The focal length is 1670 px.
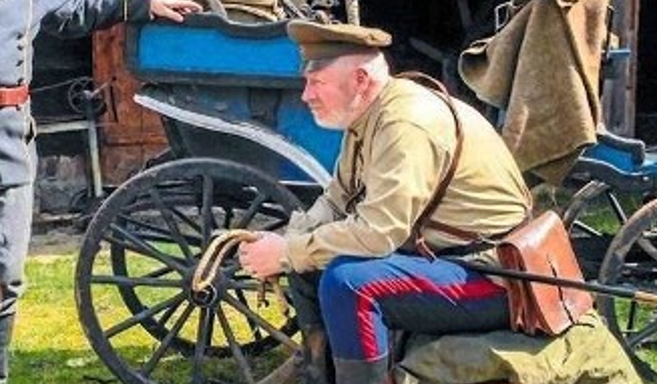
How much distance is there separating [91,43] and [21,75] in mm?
4684

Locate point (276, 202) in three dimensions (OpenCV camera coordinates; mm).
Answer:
(-179, 34, 5706)

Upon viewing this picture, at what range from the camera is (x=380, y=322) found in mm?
4813

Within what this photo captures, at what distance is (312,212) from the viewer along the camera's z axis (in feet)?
16.9

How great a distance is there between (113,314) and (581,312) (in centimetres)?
286

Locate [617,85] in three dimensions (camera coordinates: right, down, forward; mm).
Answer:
(1806, -666, 10492)

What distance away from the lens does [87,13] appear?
583cm

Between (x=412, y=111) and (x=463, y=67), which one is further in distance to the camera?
(x=463, y=67)

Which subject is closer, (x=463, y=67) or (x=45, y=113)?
(x=463, y=67)

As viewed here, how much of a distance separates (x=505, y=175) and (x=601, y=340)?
573mm

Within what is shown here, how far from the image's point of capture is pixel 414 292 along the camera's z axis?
190 inches

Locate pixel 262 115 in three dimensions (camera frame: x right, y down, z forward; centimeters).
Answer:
(-23, -27, 591)

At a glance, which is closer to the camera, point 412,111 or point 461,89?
point 412,111

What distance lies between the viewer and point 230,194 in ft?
19.5

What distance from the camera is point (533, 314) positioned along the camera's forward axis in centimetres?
491

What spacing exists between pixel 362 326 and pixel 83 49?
594cm

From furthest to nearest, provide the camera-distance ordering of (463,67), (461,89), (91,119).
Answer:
(461,89)
(91,119)
(463,67)

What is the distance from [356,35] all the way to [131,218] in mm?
1660

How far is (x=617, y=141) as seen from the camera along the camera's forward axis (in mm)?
5972

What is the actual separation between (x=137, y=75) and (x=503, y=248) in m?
1.74

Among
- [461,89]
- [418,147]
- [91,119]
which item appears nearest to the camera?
[418,147]

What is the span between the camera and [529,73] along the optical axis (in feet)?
18.4

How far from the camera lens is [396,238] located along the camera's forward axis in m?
4.71
